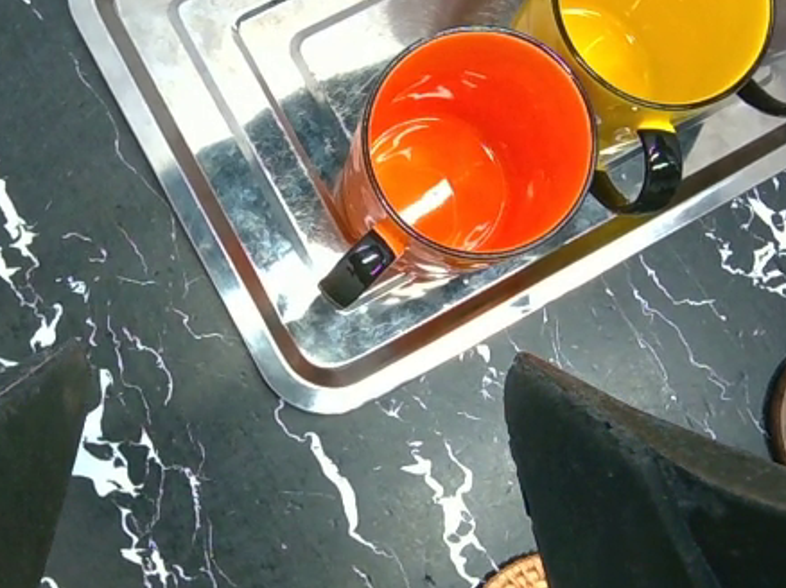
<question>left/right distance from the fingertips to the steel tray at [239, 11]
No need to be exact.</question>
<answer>3 centimeters left</answer>
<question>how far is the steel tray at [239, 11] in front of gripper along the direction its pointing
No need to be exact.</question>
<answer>24 centimeters</answer>
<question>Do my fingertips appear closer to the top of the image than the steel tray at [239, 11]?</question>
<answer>no</answer>
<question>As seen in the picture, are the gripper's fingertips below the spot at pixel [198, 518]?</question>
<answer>no</answer>
